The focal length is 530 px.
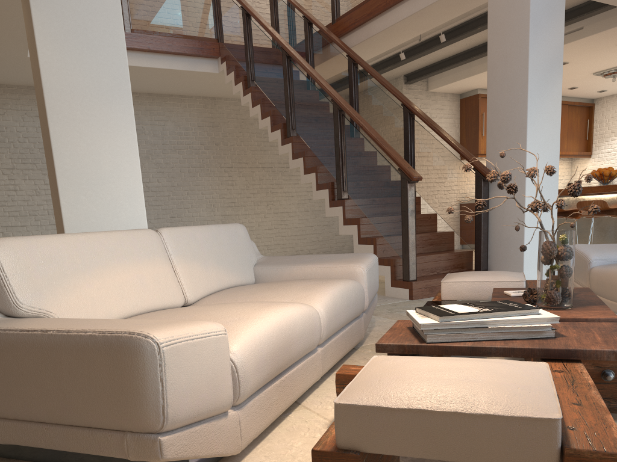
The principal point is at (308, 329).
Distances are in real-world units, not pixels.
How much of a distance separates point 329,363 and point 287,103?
176 inches

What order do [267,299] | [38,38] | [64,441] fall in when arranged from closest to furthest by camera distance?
1. [64,441]
2. [267,299]
3. [38,38]

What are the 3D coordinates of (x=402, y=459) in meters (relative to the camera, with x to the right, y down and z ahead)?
(0.29, 0.41, 1.65)

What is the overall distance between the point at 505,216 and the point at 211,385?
13.6ft

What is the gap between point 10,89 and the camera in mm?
7484

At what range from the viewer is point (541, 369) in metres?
1.13

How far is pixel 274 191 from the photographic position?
31.9ft

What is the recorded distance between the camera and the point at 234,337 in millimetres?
1641

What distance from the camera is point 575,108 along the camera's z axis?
10628mm

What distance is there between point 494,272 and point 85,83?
2383mm

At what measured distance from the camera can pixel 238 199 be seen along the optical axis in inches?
371

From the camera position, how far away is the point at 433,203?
18.1 feet

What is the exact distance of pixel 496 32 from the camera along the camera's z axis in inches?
182

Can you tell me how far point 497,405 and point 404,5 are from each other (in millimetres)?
6182

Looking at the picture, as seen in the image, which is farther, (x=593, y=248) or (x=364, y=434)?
(x=593, y=248)

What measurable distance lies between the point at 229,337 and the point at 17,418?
622 mm

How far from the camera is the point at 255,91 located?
22.0ft

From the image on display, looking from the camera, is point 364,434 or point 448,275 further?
point 448,275

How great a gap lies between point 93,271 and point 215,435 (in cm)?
92

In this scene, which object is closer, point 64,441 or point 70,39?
point 64,441

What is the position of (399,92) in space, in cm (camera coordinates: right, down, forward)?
(99, -257, 572)

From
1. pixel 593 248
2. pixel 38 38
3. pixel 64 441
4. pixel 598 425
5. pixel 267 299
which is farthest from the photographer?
pixel 593 248

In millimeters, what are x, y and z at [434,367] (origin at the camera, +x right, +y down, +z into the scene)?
(270, 83, 1130)
